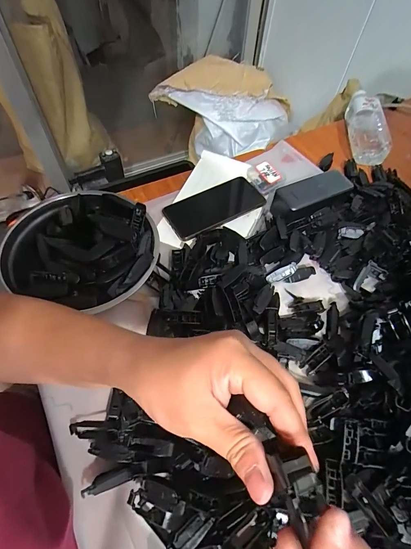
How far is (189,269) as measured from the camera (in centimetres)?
41.3

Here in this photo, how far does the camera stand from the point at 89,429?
337 millimetres

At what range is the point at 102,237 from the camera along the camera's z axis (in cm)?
39.5

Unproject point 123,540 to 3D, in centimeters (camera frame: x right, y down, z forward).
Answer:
(-7.8, 25.0, 28.2)

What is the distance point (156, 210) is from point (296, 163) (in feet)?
0.947

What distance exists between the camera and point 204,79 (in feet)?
3.314

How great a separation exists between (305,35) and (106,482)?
150.8 cm

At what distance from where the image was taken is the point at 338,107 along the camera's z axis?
30.76 inches

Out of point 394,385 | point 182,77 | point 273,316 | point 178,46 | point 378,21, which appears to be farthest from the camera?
point 178,46

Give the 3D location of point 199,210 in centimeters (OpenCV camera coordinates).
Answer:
(-1.0, -11.5, 53.7)

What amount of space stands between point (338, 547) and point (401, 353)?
0.270m

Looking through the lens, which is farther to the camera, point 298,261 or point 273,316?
point 298,261

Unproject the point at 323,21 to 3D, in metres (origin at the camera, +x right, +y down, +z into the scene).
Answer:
(0.457, -0.975, 1.157)

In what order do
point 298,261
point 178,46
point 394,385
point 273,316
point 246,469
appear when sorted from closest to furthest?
point 246,469 → point 394,385 → point 273,316 → point 298,261 → point 178,46

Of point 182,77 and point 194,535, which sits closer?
point 194,535

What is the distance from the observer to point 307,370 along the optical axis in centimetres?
38.3

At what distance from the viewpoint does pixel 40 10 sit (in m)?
1.034

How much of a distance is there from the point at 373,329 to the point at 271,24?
1.154m

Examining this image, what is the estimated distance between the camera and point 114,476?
300 millimetres

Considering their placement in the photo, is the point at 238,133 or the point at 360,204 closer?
the point at 360,204

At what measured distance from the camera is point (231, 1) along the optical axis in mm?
1028

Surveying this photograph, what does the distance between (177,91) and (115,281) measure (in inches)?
35.48

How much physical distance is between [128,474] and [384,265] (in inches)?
17.29
